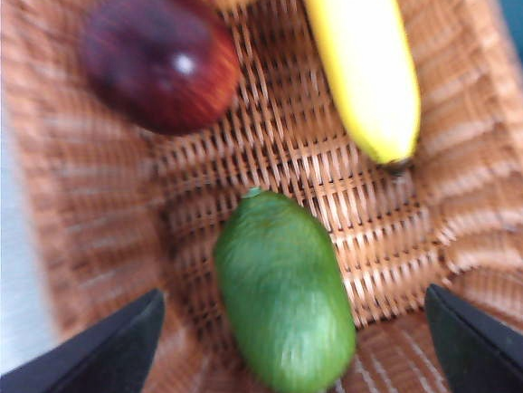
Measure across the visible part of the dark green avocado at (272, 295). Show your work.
Real size ~ 5.0 cm
Edge pixels: (226, 310), (341, 275)
Size in pixels = sqrt((341 - 226)**2 + (310 - 275)**2) = 120 px
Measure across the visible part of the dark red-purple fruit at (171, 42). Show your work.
Real size ~ 5.8 cm
Edge pixels: (119, 112), (202, 1)
Size in pixels = sqrt((202 - 119)**2 + (112 - 1)**2) = 139 px
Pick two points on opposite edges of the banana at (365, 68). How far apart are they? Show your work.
Real size ~ 4.0 cm
Edge pixels: (327, 79), (412, 56)
Size in pixels = sqrt((412 - 327)**2 + (79 - 56)**2) = 88 px
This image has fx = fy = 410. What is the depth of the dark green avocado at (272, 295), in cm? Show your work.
Depth = focal length * real size / size in pixels = 410 * 5.0 / 120 = 17.1 cm
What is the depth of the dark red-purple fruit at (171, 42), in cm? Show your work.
Depth = focal length * real size / size in pixels = 410 * 5.8 / 139 = 17.1 cm
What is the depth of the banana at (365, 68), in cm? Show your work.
Depth = focal length * real size / size in pixels = 410 * 4.0 / 88 = 18.6 cm
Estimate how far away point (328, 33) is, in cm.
19.1
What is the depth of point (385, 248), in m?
0.21
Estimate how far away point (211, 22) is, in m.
0.17
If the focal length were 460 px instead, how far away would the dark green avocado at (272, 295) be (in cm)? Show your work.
Depth = focal length * real size / size in pixels = 460 * 5.0 / 120 = 19.2 cm
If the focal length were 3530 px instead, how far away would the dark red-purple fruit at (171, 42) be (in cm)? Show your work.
Depth = focal length * real size / size in pixels = 3530 * 5.8 / 139 = 147.3 cm
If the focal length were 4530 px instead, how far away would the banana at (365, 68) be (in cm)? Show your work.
Depth = focal length * real size / size in pixels = 4530 * 4.0 / 88 = 205.9 cm
